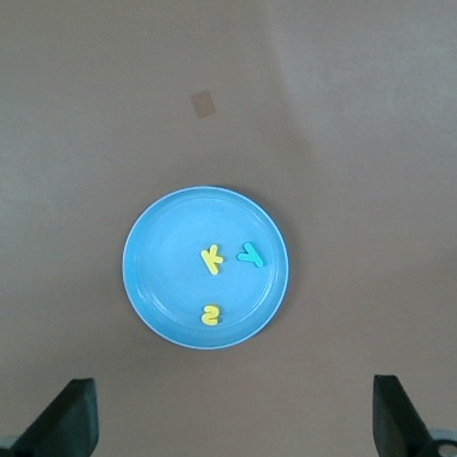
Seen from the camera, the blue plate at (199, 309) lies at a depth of 581 mm.
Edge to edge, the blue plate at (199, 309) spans 196 mm.
